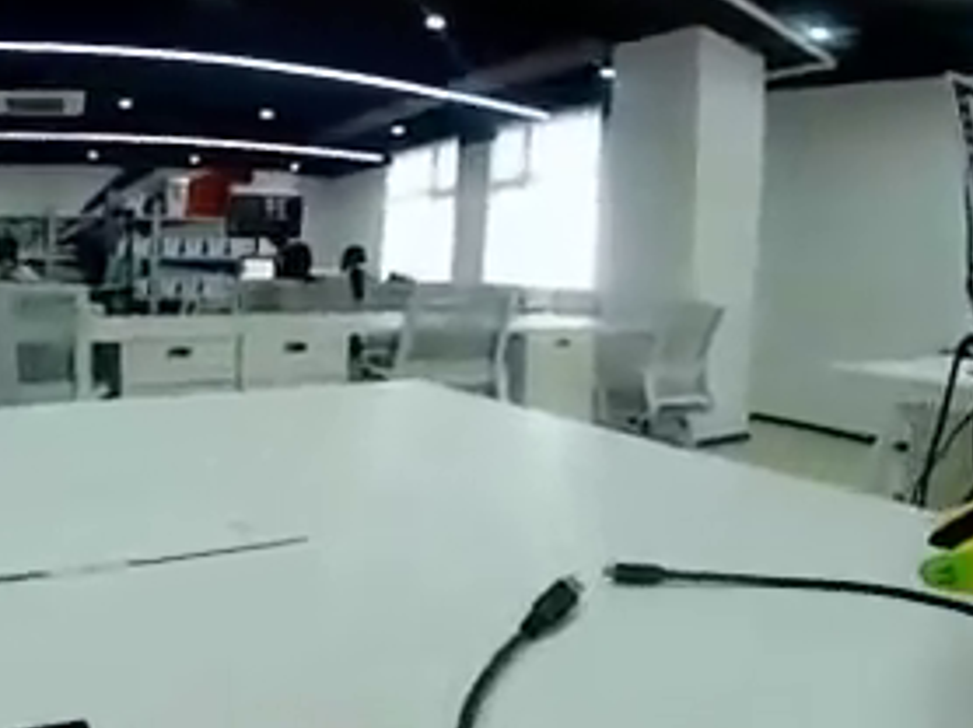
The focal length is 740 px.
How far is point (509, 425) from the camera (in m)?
0.890
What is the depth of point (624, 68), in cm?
481.8
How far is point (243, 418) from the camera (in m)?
0.860
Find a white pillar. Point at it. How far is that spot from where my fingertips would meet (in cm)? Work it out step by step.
Where the fingertips would meet: pixel (517, 685), depth ≈ 12.4 cm
White pillar: pixel (680, 148), depth ≈ 449.4 cm
Forward = object depth − fingertip depth = 449.4 − 12.4 = 437.0 cm
Right of the fingertips ≈ 95.6 cm
Down from the fingertips ≈ -165.9 cm
Distance = √(forward² + right² + down²) = √(437.0² + 95.6² + (-165.9)²) = 477.1 cm
